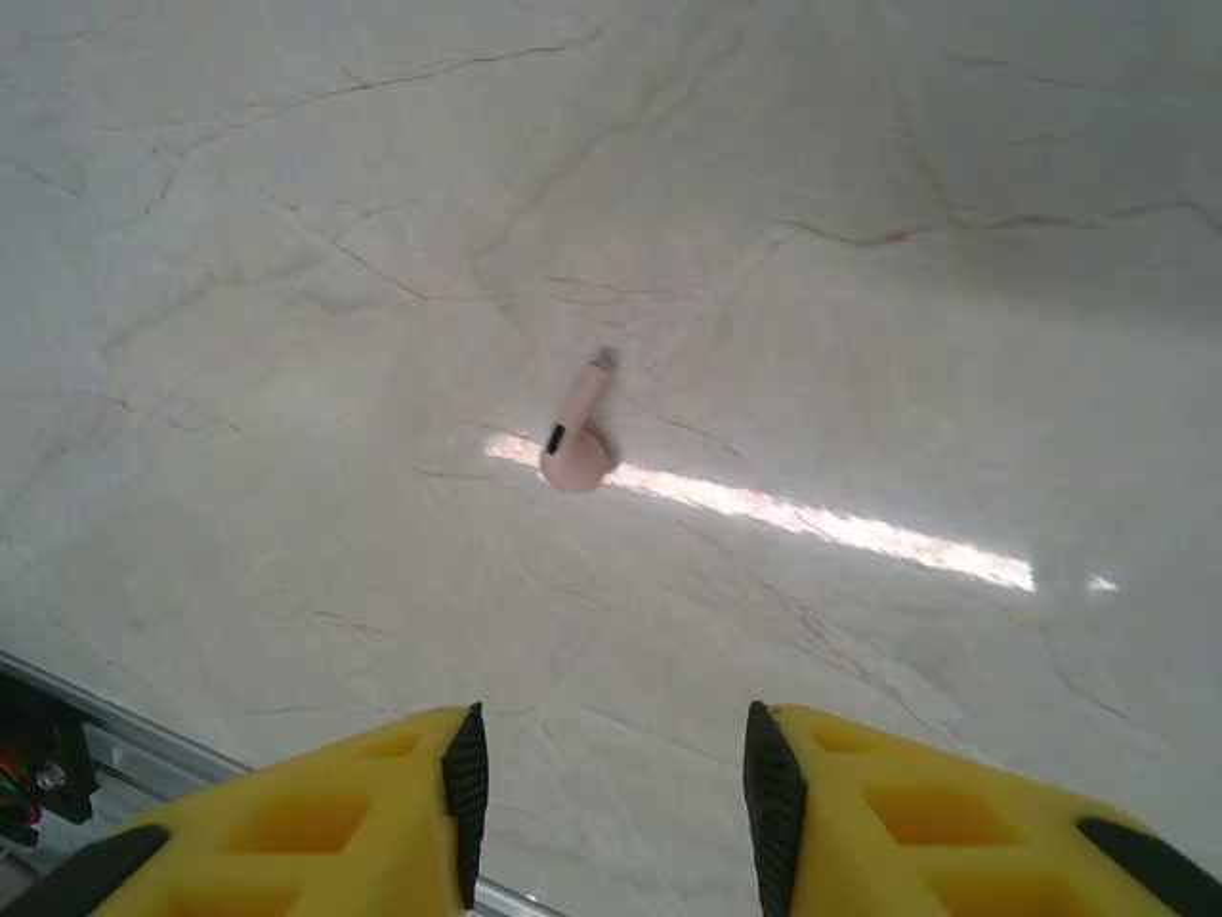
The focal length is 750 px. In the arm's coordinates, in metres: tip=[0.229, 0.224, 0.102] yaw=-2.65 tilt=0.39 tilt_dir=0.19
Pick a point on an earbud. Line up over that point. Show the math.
Earbud: at (575, 463)
Where the gripper would land: (759, 484)
Gap right in the image ~ -0.042 m
Gap up in the image ~ 0.003 m
Image right, in the arm's axes = (cos(yaw), sin(yaw)) = (cos(-2.65), sin(-2.65)) = (-0.882, -0.472)
Image up, in the arm's axes = (-sin(yaw), cos(yaw)) = (0.472, -0.882)
Move = gap right * image right + gap up * image up = -0.042 * (-0.882, -0.472) + 0.003 * (0.472, -0.882) = (0.038, 0.017) m
Target = tip + move = (0.229, 0.224) + (0.038, 0.017) = (0.267, 0.241) m
Distance to move = sqrt(0.038**2 + 0.017**2) = 0.042 m
Lined up before moving (within 0.02 m)? 0.042 >= 0.02, so no
